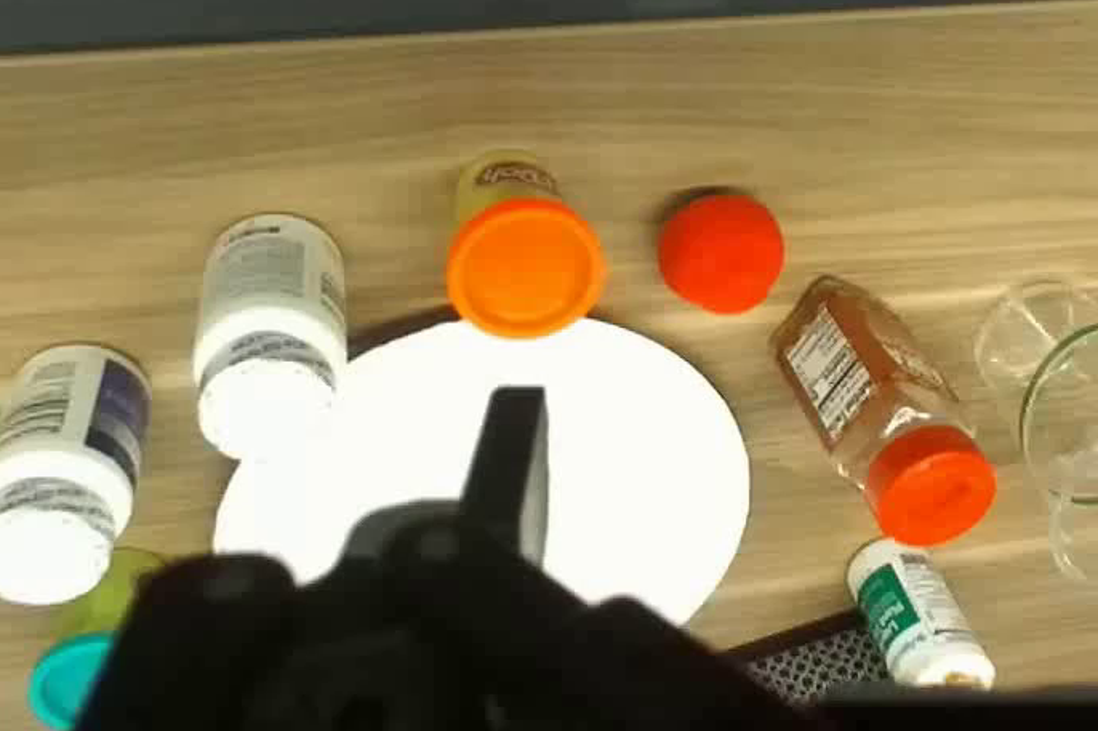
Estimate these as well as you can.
### Estimate the width of the white-capped bottle at (272, 309): is it below 3 inches?
yep

### Which way across the photo must the white-capped bottle at (272, 309) be dragged so that it reaches the red cap at (721, 237)? Answer right or left.
right

### If the fingers spread to 0.99 inches, is the red cap at (721, 237) too wide for them?
yep

